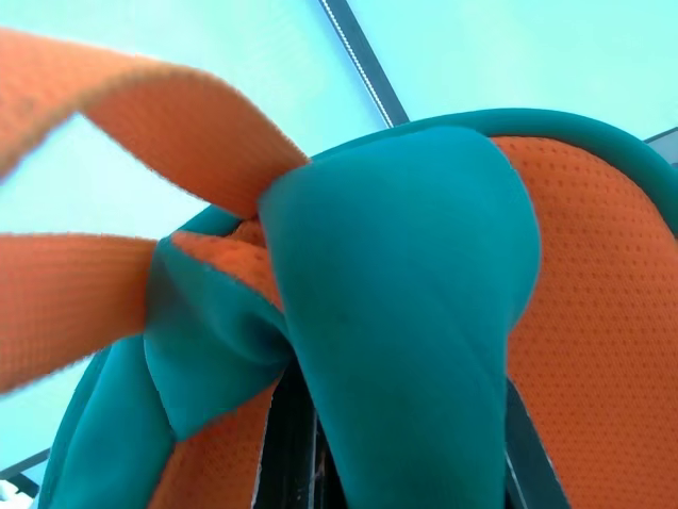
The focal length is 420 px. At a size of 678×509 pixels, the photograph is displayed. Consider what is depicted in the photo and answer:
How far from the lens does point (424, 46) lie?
0.69 metres

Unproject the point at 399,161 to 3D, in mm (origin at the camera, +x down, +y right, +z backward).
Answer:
(-14, 9, -65)

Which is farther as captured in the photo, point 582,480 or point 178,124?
point 582,480

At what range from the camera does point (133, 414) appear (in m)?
0.09

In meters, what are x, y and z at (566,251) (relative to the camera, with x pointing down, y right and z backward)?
(-0.001, 0.054, -0.100)

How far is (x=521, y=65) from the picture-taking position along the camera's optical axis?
666 millimetres

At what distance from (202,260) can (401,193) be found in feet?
0.11

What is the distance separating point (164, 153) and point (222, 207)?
1.4cm

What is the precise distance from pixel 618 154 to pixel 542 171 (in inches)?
0.82

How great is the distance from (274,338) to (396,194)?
0.03 meters

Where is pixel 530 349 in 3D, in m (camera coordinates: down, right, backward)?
(0.024, 0.049, -0.107)

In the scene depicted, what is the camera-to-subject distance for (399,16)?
2.213 ft

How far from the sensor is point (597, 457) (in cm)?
11.4

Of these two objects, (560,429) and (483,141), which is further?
(560,429)

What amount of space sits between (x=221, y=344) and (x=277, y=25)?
0.71m

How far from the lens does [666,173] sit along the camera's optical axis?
0.10m

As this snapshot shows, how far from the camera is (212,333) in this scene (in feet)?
0.24

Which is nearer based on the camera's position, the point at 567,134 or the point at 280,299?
the point at 280,299

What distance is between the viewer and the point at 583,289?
0.10 m

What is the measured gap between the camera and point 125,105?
0.06 m

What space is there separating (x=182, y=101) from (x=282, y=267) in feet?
0.09
